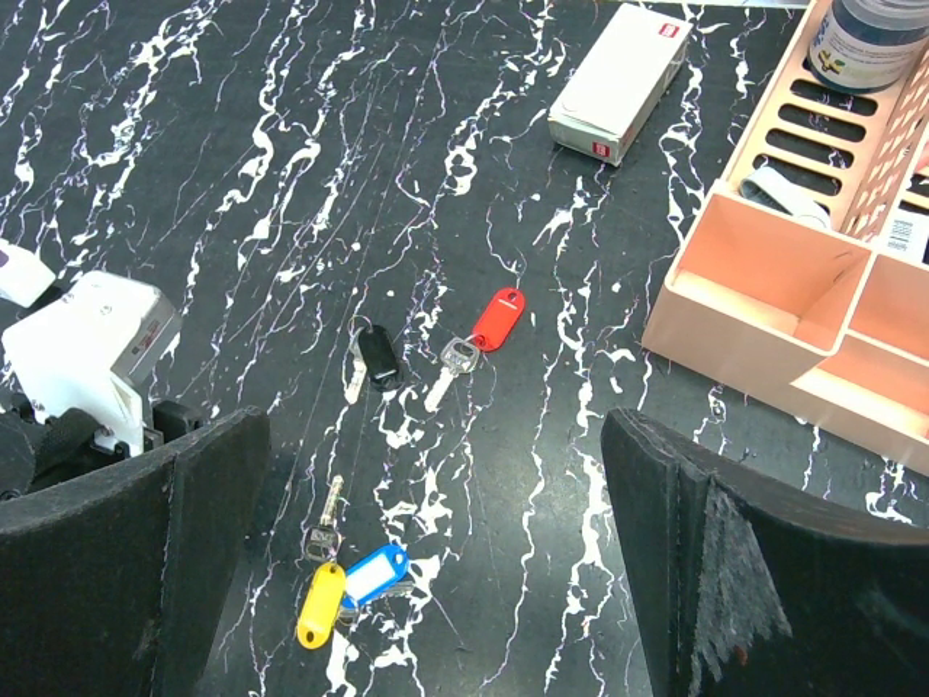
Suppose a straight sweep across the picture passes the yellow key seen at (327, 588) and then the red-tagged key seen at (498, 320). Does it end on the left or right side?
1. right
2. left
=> 1. right
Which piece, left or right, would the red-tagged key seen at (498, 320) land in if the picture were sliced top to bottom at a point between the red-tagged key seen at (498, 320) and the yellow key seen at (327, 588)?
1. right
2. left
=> 1. right
